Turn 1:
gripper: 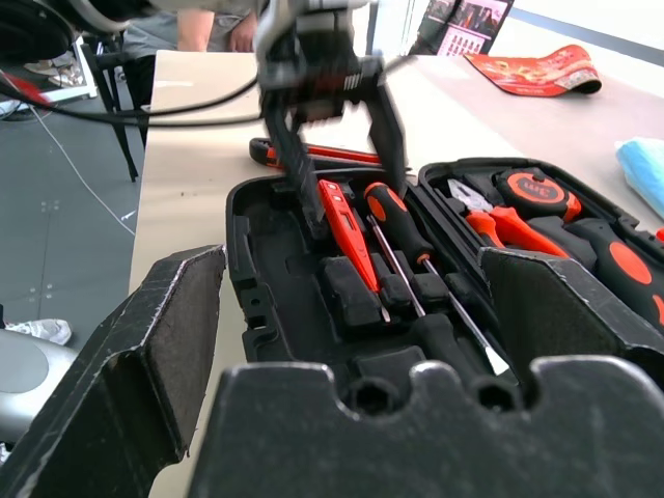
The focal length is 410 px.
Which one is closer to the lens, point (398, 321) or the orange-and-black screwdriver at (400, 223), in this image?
Point (398, 321), I think.
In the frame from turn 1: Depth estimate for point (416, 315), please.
Roughly 23.1 cm from the viewpoint.
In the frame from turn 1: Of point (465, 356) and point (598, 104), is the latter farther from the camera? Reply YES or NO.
YES
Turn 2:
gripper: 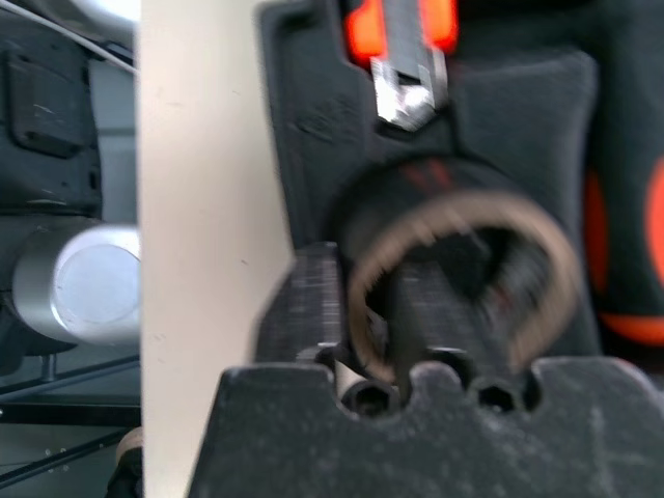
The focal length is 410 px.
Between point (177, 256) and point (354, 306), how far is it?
Close to 8.5 cm.
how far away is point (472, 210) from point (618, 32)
Approximately 6.4 cm.
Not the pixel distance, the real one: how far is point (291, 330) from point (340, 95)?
I'd say 6.6 cm.
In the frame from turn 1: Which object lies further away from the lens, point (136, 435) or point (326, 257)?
I'd go with point (326, 257).
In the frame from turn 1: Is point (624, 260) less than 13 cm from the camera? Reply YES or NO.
NO
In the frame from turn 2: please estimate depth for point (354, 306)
8.5 cm, roughly.
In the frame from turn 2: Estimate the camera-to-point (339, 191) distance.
10.5 cm from the camera.
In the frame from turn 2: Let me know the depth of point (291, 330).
Point (291, 330) sits about 6.6 cm away.
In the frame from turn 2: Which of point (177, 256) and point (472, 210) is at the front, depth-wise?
Pretty sure it's point (472, 210).
